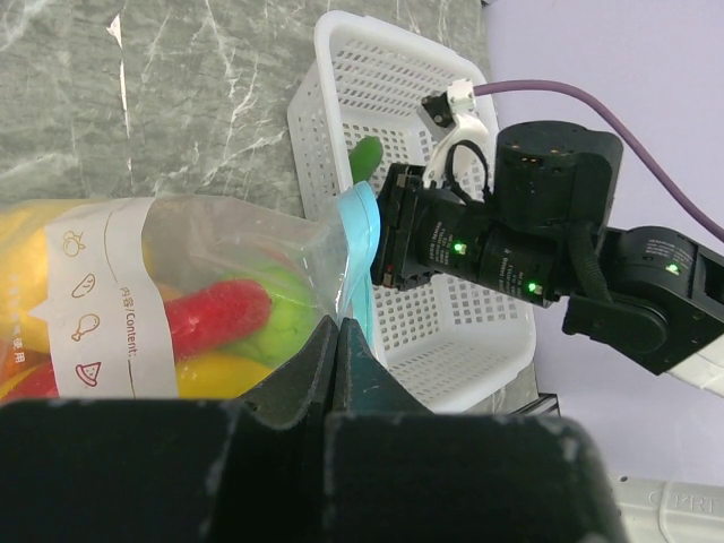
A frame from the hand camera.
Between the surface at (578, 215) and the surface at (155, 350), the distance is 243 mm.
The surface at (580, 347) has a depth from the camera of 731 mm.
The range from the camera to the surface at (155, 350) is 203 mm.
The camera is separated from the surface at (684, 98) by 608 mm.
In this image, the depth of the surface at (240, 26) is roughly 414 mm.
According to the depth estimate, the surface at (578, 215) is 263 mm from the camera.
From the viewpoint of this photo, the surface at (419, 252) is 347 mm away.
